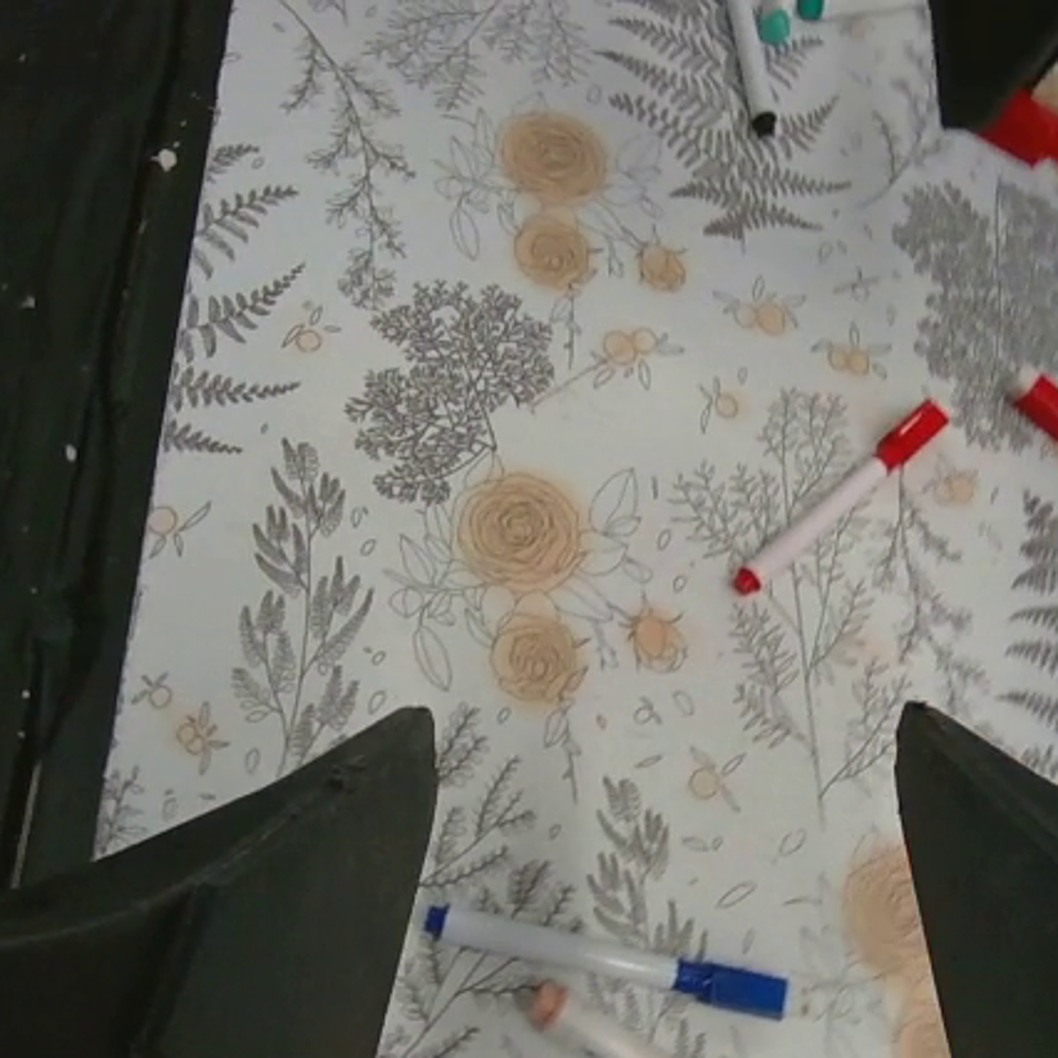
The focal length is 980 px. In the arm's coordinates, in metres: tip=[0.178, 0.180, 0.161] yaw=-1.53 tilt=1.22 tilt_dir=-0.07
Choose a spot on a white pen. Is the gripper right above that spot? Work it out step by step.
White pen: pixel (748, 992)
Where the gripper would land: (525, 831)
Gap right in the image ≈ 0.064 m
Gap up in the image ≈ -0.044 m
Image right, in the arm's axes = (cos(yaw), sin(yaw)) = (cos(-1.53), sin(-1.53)) = (0.041, -0.999)
Image up, in the arm's axes = (-sin(yaw), cos(yaw)) = (0.999, 0.041)
Move = gap right · image right + gap up · image up = 0.064 · (0.041, -0.999) + (-0.044) · (0.999, 0.041) = (-0.041, -0.066) m
New position = tip + move = (0.178, 0.180) + (-0.041, -0.066) = (0.137, 0.114) m
Distance to move = √((-0.041)² + (-0.066)²) = 0.078 m
Lined up (within 0.02 m)? 0.078 ≥ 0.02, so no
